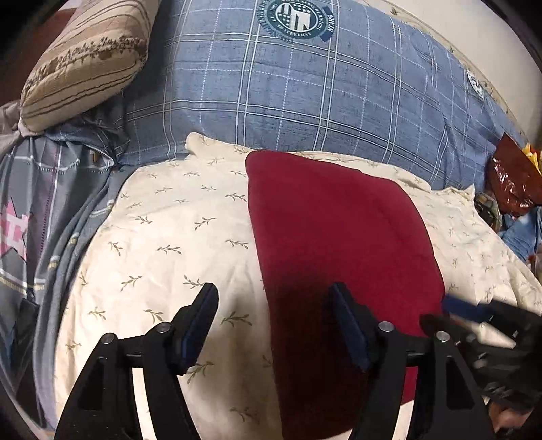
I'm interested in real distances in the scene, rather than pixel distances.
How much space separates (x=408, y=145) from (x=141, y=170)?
1.928 feet

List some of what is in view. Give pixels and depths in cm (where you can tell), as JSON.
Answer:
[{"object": "shiny red bag", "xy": [512, 183]}, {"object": "grey quilt", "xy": [34, 220]}, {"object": "brown striped pillow", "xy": [85, 58]}, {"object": "dark red folded garment", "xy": [339, 237]}, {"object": "cream leaf-print cloth", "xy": [169, 237], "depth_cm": 21.4}]

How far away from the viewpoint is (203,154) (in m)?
0.347

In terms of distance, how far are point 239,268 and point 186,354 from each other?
134mm

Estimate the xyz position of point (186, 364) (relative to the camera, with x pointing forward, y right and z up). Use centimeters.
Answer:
(6.2, -3.2, -5.0)

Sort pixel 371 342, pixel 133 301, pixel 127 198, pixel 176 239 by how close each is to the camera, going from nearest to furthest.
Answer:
1. pixel 371 342
2. pixel 133 301
3. pixel 176 239
4. pixel 127 198

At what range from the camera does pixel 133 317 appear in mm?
140

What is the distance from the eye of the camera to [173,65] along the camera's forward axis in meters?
0.286

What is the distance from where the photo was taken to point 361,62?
0.316 meters

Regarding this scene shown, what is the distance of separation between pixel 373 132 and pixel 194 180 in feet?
1.232

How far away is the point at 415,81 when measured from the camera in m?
0.328

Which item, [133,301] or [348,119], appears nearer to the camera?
[133,301]

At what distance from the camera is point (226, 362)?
13.7cm

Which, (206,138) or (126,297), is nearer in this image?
(126,297)

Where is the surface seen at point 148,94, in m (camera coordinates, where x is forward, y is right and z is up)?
(0.307, -0.258, 0.281)

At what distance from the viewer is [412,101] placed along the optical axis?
0.353m

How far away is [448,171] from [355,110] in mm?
359

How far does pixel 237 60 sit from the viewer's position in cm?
30.3
